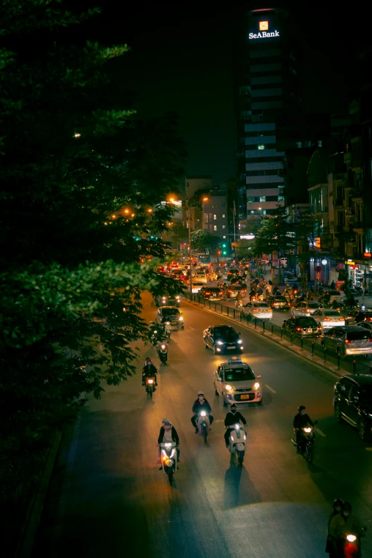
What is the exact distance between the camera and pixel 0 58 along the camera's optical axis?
295 inches

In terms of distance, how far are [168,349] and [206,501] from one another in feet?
70.8

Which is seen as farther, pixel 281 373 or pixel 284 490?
pixel 281 373

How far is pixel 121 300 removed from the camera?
47.1 feet

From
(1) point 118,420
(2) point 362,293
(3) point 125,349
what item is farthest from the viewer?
(2) point 362,293

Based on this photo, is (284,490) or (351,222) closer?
(284,490)

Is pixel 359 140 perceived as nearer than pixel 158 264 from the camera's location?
No

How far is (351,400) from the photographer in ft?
54.3

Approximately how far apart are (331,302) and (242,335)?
1273cm

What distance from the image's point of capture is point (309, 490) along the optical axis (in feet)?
41.2

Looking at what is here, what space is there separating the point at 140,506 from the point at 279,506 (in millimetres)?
2861

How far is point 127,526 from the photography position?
11.1 m

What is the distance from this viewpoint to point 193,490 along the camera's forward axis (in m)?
12.9

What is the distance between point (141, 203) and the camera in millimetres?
14547

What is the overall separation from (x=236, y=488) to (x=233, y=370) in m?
8.02

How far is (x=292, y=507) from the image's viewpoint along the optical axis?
11.7 meters

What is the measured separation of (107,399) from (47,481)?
8.96m

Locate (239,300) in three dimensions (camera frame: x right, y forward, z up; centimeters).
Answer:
(519, 5652, -211)

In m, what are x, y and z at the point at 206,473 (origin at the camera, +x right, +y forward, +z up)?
(0.49, 14.01, -4.71)

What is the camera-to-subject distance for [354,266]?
5910 cm

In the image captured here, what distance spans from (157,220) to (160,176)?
1.82m

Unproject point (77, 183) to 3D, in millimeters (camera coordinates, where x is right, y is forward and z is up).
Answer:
(-2538, 13470, 2231)

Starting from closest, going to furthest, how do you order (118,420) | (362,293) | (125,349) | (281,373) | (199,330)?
(125,349) → (118,420) → (281,373) → (199,330) → (362,293)
